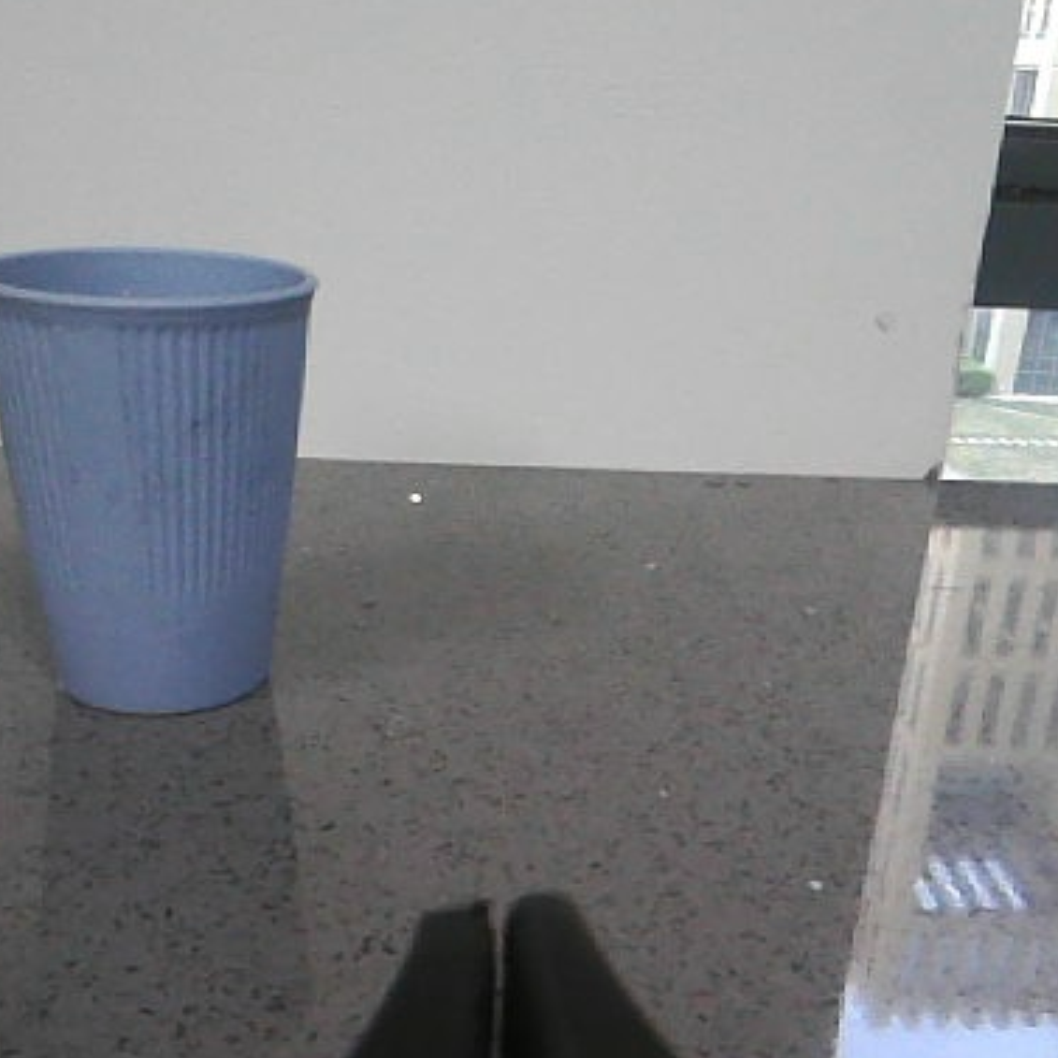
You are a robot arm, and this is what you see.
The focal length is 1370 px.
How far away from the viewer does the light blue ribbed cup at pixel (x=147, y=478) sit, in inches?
12.4 inches
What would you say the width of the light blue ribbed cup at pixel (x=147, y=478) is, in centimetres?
6.6 centimetres
